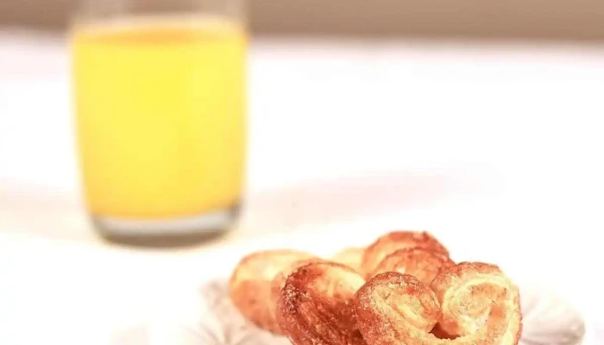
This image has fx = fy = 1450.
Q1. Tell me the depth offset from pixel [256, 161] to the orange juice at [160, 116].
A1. Around -6.2 in, I think.

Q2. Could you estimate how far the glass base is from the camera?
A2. About 23.8 in.

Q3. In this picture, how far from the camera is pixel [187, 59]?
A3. Somewhere near 23.4 in.

